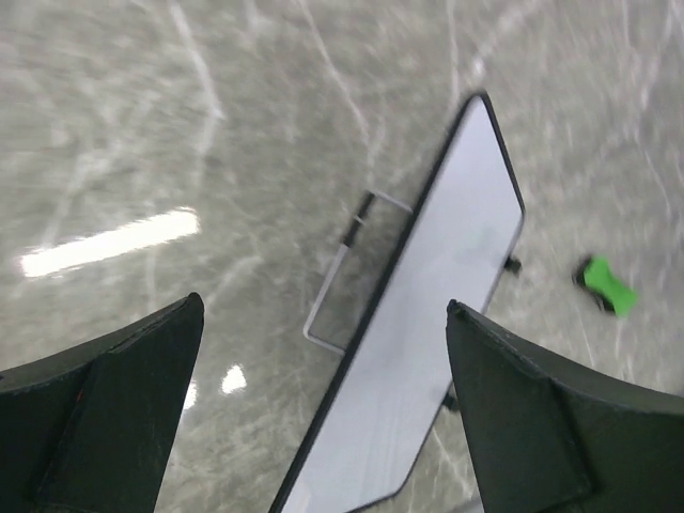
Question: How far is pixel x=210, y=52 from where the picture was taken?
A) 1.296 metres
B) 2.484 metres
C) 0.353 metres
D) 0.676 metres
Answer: C)

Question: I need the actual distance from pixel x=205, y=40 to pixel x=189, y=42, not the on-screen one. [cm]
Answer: 1.3 centimetres.

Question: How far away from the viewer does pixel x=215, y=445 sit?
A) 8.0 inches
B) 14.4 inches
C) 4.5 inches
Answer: B)

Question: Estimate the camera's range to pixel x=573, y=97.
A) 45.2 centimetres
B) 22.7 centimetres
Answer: A)

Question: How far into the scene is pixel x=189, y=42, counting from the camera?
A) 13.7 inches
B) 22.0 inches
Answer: A)

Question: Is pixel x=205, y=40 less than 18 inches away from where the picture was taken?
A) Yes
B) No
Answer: A)

